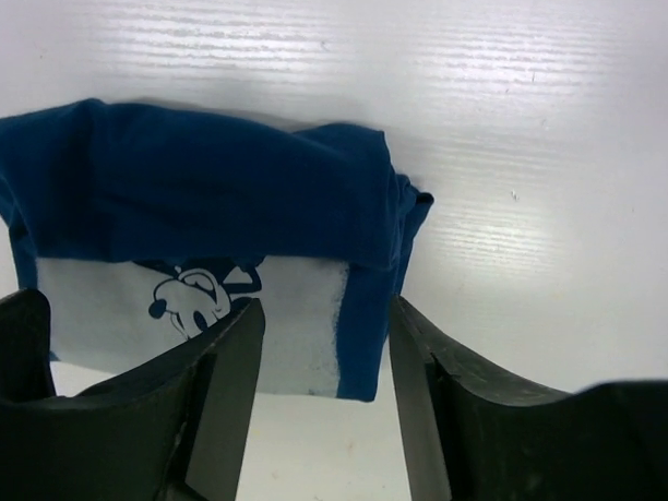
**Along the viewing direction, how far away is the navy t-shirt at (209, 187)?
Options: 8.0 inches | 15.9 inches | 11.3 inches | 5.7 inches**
8.0 inches

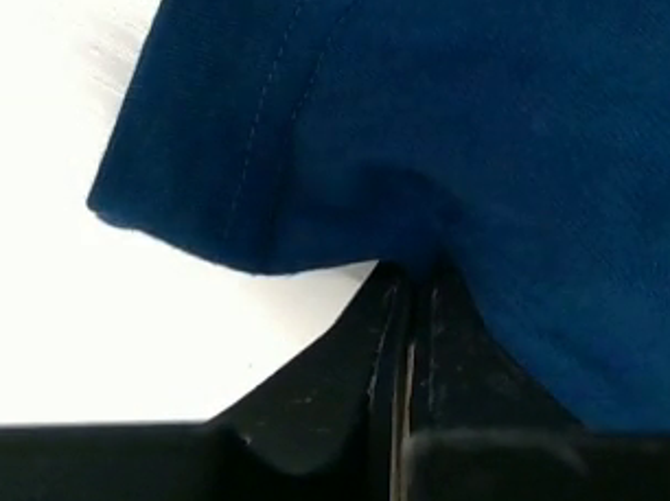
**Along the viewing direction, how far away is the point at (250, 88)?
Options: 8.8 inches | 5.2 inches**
5.2 inches

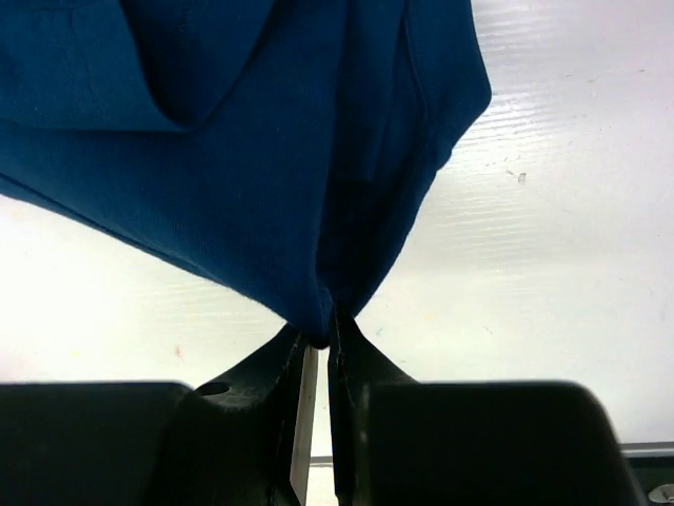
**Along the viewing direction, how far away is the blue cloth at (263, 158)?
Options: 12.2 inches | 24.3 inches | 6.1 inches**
6.1 inches

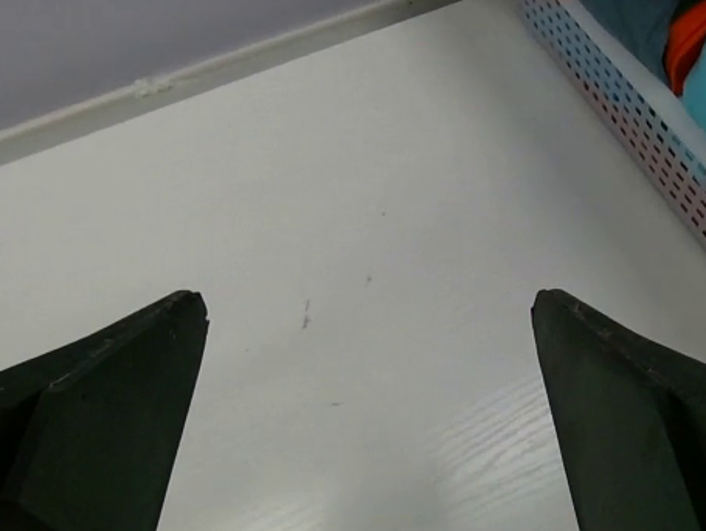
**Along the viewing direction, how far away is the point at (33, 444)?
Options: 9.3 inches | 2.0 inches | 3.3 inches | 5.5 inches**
3.3 inches

